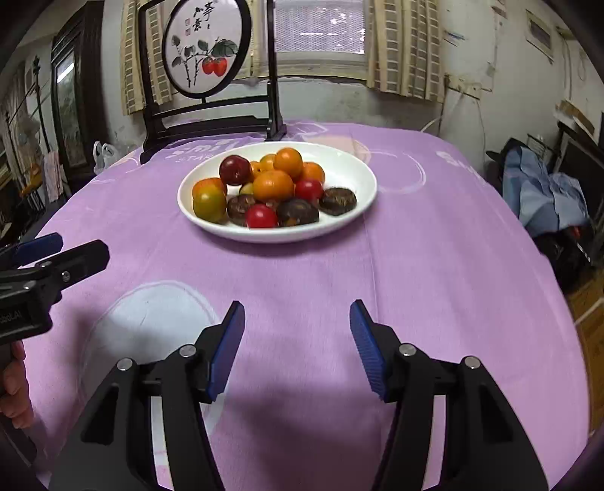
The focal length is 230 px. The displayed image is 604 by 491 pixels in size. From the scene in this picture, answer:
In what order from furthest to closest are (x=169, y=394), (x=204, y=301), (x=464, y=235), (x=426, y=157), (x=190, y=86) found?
1. (x=190, y=86)
2. (x=426, y=157)
3. (x=464, y=235)
4. (x=204, y=301)
5. (x=169, y=394)

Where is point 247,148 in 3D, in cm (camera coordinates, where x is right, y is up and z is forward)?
(-8.8, 16.7, 36.4)

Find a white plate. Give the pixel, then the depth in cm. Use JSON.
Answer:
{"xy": [359, 178], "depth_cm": 30.0}

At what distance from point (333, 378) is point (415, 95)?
983 mm

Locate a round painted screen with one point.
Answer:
(204,45)

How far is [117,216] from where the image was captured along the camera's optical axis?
28.3cm

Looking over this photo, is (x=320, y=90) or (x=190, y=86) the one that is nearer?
(x=190, y=86)

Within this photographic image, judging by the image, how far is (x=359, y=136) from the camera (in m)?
0.45

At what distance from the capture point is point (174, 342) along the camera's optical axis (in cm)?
15.5

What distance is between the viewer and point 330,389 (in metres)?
0.13

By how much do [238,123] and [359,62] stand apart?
2.487 feet

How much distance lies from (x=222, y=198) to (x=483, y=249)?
301mm

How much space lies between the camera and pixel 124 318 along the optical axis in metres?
0.17

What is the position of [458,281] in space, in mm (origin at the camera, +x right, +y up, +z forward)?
(152, -33, 183)

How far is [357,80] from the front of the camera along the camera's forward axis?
32.30 inches

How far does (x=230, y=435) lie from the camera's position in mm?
106

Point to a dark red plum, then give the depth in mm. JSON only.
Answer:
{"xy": [235, 170], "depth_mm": 249}

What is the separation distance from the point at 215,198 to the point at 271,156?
128 mm

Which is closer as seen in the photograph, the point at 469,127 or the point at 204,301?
the point at 204,301

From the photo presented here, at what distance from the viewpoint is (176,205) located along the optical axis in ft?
0.96
